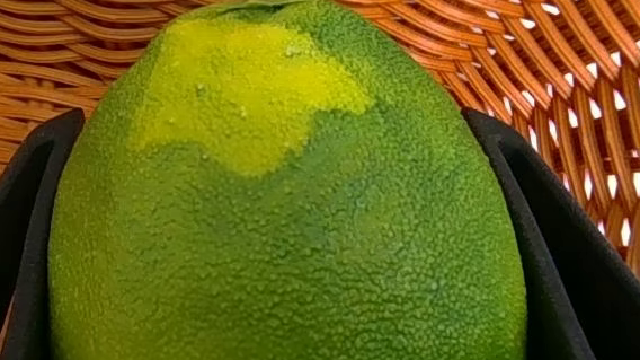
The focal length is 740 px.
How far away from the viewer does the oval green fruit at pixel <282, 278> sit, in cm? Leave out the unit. 7.9
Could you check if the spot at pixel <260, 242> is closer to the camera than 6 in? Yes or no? yes
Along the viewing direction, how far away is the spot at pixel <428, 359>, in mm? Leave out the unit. 83
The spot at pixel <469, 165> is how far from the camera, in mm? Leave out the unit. 97
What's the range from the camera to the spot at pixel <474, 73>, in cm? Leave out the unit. 17.7
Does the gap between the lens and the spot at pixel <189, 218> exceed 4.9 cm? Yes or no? yes
